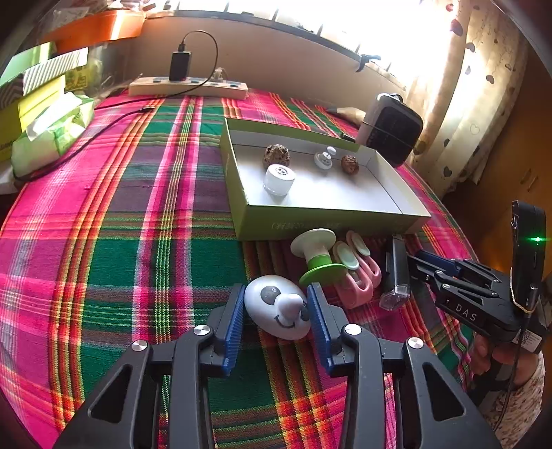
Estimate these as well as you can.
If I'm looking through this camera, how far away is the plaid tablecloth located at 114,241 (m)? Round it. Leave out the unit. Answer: 0.12
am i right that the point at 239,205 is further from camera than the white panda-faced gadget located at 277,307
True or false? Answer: true
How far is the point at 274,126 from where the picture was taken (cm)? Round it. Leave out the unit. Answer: 23
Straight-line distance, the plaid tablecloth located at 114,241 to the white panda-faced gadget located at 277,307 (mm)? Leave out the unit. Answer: 121
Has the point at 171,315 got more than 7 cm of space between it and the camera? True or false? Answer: true
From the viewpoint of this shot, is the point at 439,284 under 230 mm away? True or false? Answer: true
